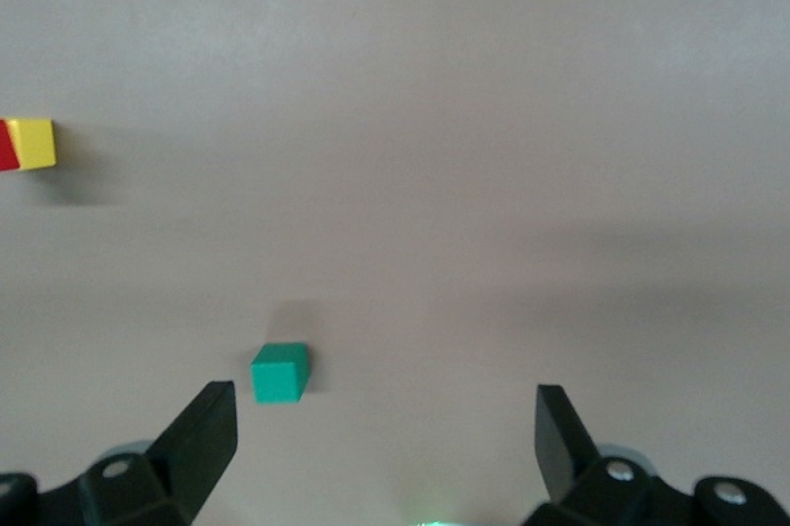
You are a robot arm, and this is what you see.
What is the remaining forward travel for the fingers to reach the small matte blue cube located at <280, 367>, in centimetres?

37.7 centimeters.

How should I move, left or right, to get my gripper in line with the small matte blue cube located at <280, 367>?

Left.

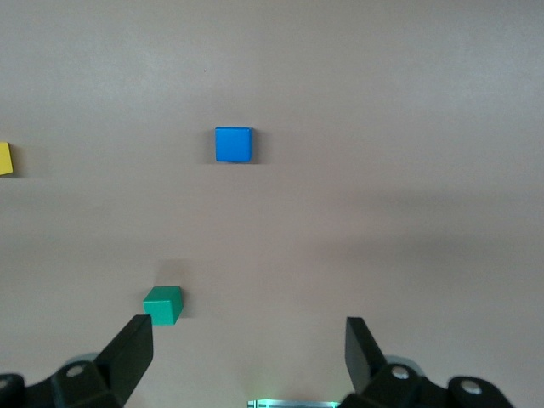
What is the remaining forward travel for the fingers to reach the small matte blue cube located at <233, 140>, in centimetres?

33.2 centimeters.

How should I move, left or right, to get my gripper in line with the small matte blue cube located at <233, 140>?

Left.

